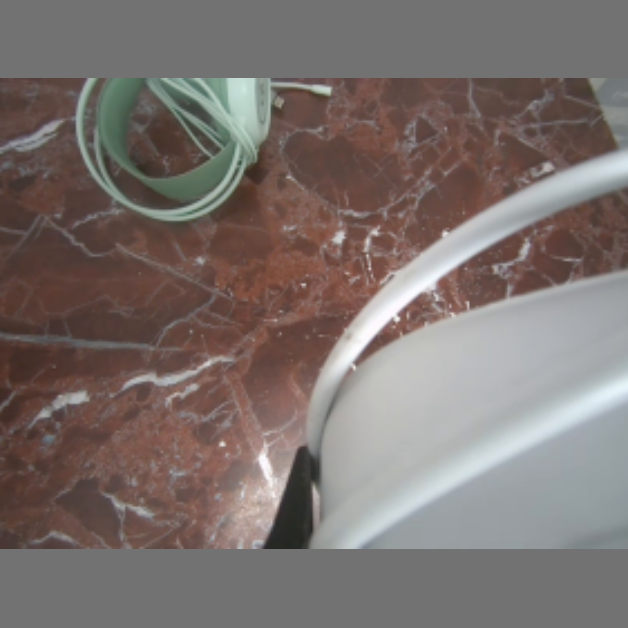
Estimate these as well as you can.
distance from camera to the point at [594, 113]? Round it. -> 0.47 m
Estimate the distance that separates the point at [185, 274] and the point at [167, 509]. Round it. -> 0.23 m
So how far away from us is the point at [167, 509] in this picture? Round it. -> 0.27 m
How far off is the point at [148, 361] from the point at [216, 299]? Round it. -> 0.09 m
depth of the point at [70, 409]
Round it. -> 0.27 m
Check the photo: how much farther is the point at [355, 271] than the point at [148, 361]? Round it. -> 0.05 m
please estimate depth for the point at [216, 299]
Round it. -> 0.31 m
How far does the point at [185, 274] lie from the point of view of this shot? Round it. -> 0.31 m
